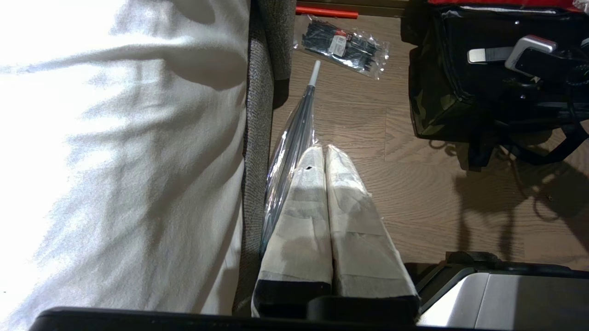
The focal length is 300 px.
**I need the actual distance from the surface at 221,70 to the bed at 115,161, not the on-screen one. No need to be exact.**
11 cm.

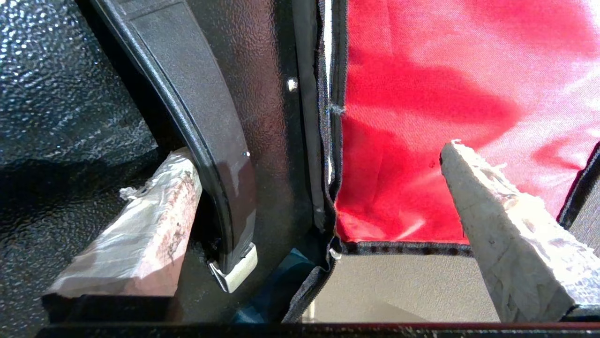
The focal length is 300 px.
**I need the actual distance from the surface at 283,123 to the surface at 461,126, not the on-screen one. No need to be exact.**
13 cm.

